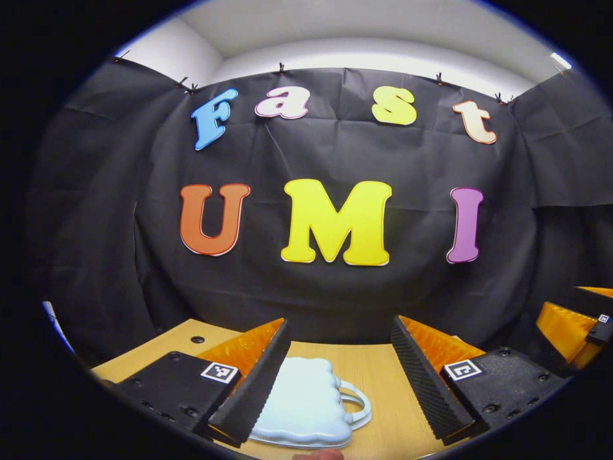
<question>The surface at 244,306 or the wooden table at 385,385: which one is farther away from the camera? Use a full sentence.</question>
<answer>Seen from the camera, of the surface at 244,306 and the wooden table at 385,385 the further one is the surface at 244,306.</answer>
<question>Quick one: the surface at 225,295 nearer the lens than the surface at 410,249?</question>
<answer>No</answer>
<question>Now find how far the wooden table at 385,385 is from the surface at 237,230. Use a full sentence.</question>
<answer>The straight-line distance between the surface at 237,230 and the wooden table at 385,385 is 693 millimeters.</answer>
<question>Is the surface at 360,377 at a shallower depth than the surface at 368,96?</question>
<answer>Yes</answer>
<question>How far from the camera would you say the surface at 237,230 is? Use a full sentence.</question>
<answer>The surface at 237,230 lies at roughly 667 millimeters from the camera.</answer>
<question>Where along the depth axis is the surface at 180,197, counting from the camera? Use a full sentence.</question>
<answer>From the viewpoint of this photo, the surface at 180,197 is 718 millimeters away.</answer>
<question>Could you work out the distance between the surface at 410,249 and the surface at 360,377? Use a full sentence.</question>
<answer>The Euclidean distance from the surface at 410,249 to the surface at 360,377 measures 464 millimeters.</answer>
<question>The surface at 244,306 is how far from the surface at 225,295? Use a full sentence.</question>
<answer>A string stretched from the surface at 225,295 to the surface at 244,306 would measure 81 millimeters.</answer>
